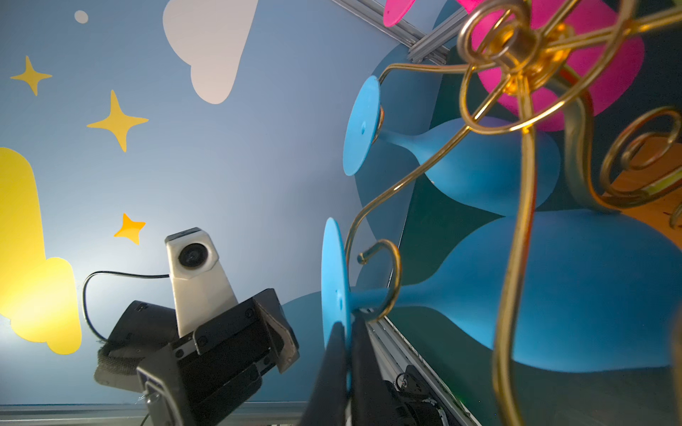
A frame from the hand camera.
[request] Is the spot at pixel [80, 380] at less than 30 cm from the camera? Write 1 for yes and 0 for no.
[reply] 0
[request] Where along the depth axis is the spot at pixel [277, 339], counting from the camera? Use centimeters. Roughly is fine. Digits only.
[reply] 20
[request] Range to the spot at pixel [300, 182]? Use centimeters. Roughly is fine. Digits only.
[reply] 62
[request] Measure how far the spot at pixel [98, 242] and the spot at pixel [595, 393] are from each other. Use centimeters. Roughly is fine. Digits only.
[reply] 83
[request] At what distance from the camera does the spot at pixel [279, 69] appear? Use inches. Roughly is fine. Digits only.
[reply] 23
